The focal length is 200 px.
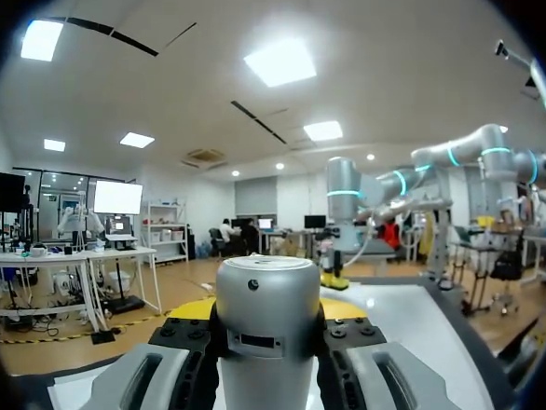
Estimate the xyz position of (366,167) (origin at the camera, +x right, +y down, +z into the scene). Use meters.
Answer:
(2.591, -1.072, 4.987)

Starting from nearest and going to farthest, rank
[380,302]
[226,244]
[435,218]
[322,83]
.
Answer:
[380,302]
[435,218]
[322,83]
[226,244]

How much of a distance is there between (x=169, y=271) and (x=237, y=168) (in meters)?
3.14

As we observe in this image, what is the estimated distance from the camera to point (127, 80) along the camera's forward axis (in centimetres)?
145.9

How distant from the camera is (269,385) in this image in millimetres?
62

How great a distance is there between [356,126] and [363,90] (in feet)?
3.37

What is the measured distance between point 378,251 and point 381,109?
2171 millimetres

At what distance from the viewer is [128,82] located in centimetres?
149.5

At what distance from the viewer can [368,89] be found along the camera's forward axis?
6.639 feet

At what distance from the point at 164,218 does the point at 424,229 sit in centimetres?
648.0

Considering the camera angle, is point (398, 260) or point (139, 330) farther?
point (398, 260)

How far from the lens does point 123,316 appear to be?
4.639 ft

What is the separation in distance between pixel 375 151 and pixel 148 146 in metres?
4.86

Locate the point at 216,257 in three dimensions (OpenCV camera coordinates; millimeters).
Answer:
(-1622, 1505, 5380)

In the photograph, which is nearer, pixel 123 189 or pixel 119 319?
pixel 119 319

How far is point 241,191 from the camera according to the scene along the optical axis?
632.8 centimetres

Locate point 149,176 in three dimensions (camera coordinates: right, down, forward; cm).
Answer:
(-313.1, -76.3, 429.4)

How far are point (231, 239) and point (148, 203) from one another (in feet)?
8.74

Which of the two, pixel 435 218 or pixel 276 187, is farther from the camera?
pixel 276 187

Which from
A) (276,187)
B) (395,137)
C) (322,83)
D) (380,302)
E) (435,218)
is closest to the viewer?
(380,302)

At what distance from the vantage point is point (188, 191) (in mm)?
5303

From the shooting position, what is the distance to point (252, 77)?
1.94 meters

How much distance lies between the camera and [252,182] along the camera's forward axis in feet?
20.36
